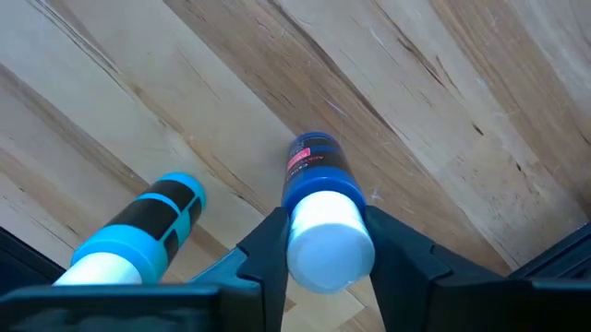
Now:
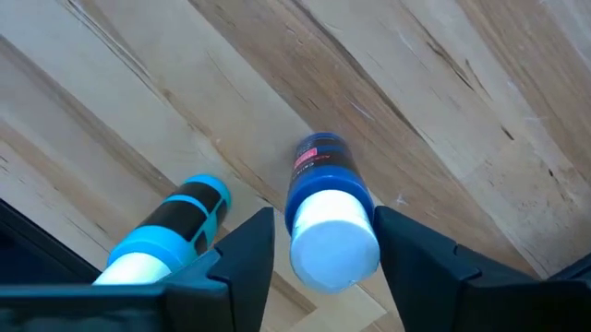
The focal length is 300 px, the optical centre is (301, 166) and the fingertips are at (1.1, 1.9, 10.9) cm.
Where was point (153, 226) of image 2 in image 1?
[121, 225]
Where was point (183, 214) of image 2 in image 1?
[153, 212]
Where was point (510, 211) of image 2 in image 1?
[481, 205]
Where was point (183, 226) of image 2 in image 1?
[153, 225]
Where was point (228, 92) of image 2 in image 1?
[200, 89]
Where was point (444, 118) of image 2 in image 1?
[417, 114]
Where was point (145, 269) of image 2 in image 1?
[111, 269]
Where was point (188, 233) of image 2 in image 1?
[158, 232]
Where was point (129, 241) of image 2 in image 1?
[95, 240]
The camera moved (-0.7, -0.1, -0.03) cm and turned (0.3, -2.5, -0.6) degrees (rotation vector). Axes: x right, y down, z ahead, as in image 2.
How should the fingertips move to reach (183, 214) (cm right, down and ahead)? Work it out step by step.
Same point in image 1: (153, 212)
Lens distortion: small
Without the rotation = (153, 212) rotated by (-0.3, 2.5, 0.6) degrees = (168, 211)
Disparity in x = 168 - 183 = -15 px
Pixels from centre = 168 - 301 = -133 px
Depth = (focal length * move right - pixels from centre * move ahead) / disparity = (300 * (-0.7) - (-133) * (-0.03)) / (-15) = (-210 - 3.99) / (-15) = -213.99 / (-15) = 14.3 cm
Right of the camera = (x - centre x) * depth / focal length = (183 - 301) * 14.3 / 300 = -5.6 cm
Down from the camera = (y - centre y) * depth / focal length = (214 - 166) * 14.3 / 300 = 2.3 cm
Offset = (right, down, depth) - fingertips = (-5.6, 2.3, 14.3) - (1.1, 1.9, 10.9) = (-6.7, 0.4, 3.4) cm
Between the fingers? no
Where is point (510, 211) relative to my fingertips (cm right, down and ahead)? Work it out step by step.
Same point in image 1: (481, 205)
Lens distortion: small
Without the rotation = (481, 205) rotated by (-0.3, 2.5, 0.6) degrees = (499, 210)
Disparity in x = 499 - 510 = -11 px
Pixels from centre = 499 - 301 = 198 px
Depth = (focal length * move right - pixels from centre * move ahead) / disparity = (300 * (-0.7) - 198 * (-0.03)) / (-11) = (-210 - (-5.94)) / (-11) = -204.06 / (-11) = 18.6 cm
Right of the camera ≈ 13.2 cm
Down from the camera ≈ 2.8 cm
Offset = (right, down, depth) - fingertips = (13.2, 2.8, 18.6) - (1.1, 1.9, 10.9) = (12.1, 0.9, 7.7) cm
Between the fingers? no
